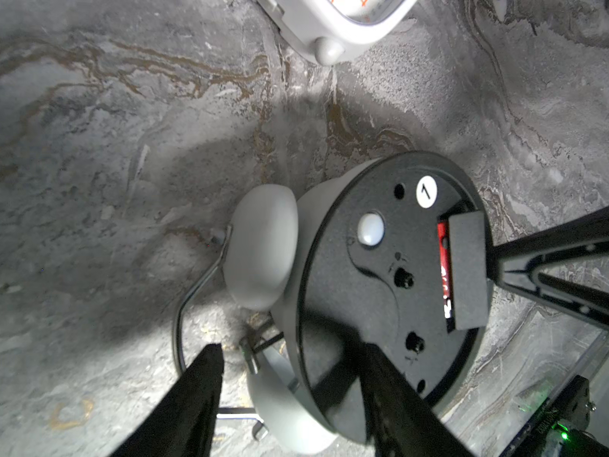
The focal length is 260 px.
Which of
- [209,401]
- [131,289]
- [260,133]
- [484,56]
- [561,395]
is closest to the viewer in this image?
[209,401]

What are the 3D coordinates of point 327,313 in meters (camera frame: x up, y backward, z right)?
(-0.028, -0.092, 0.008)

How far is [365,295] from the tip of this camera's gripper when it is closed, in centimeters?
3.6

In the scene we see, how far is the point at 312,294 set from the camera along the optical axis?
0.088 m

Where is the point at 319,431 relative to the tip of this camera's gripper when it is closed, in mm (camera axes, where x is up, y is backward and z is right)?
(-29, -9, 10)

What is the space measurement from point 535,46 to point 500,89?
0.243 ft

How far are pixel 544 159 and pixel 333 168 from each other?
26.4 cm

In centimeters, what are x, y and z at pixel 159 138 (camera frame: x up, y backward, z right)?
(3.7, -10.6, -6.3)

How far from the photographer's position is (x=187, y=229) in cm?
11.6

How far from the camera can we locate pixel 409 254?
111mm

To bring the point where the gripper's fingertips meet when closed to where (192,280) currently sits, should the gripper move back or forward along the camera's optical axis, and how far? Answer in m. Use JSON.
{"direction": "forward", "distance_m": 0.022}

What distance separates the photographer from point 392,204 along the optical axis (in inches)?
4.10

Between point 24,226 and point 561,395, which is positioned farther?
point 561,395

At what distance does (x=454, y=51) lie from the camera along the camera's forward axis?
0.632 feet

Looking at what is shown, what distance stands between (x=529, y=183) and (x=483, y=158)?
8.3cm

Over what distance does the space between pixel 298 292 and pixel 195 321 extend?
64 millimetres

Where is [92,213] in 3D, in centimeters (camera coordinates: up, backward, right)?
(0.6, -9.8, -8.6)

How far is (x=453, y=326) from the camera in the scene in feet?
0.427

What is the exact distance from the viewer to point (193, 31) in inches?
4.27

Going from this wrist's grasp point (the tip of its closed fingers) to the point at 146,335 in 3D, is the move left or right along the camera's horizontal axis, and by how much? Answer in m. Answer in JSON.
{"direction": "left", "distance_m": 0.066}

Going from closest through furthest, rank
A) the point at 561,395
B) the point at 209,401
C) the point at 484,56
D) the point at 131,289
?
1. the point at 209,401
2. the point at 131,289
3. the point at 484,56
4. the point at 561,395

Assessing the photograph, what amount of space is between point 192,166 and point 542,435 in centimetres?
45.5

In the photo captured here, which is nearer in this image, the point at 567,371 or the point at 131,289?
the point at 131,289

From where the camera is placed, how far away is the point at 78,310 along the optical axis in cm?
10.0

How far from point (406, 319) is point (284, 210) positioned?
0.069 metres

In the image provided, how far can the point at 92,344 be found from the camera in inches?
4.06
